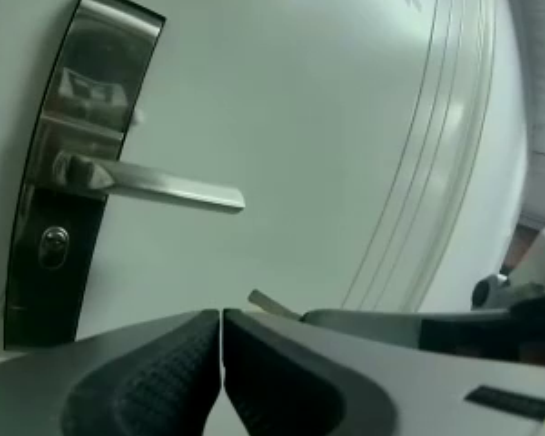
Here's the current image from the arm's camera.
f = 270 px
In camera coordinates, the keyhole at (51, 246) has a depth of 175 mm.
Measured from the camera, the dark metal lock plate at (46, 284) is 182 mm away.
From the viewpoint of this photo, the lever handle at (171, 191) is 166 mm away.
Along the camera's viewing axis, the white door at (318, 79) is 300 mm out.
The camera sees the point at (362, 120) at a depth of 375 mm.
